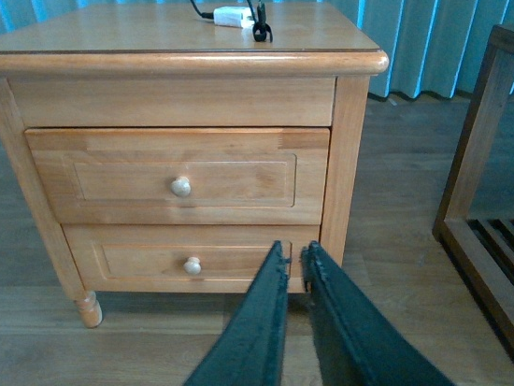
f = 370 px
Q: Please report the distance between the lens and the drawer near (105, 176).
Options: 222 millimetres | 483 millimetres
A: 483 millimetres
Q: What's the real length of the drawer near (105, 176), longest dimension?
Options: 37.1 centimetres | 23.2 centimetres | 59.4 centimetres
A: 37.1 centimetres
